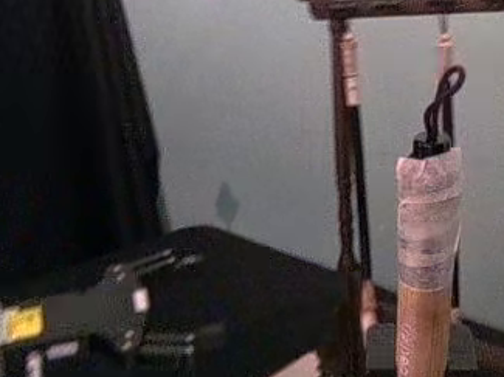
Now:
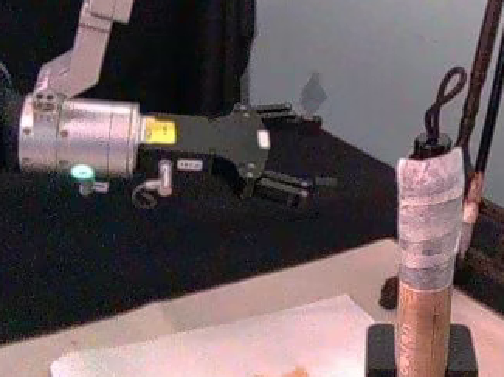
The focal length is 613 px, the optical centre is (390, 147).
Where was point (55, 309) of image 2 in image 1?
out of view
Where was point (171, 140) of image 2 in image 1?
[37, 330]
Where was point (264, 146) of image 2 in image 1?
[141, 308]
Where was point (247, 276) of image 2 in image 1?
out of view
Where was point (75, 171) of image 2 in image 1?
out of view
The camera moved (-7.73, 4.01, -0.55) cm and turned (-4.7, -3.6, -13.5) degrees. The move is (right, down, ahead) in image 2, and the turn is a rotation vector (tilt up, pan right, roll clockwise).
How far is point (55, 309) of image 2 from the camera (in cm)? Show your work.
Match in image 1: out of view, so can't triangulate
Estimated depth ≈ 46.6 cm
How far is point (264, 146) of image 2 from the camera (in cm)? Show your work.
Match in image 1: (141, 308)
Lens distortion: small
Without the rotation = (141, 308) rotated by (4.7, 3.6, 13.5) degrees = (164, 197)
Shift in x = 164 - 264 = -100 px
Pixels from centre = 164 - 390 = -226 px
Depth = (focal length · move right - pixels from centre · move ahead) / shift = (613 · (-7.73) - (-226) · (-0.55)) / (-100) = (-4738.49 - 124.3) / (-100) = -4862.79 / (-100) = 48.6 cm
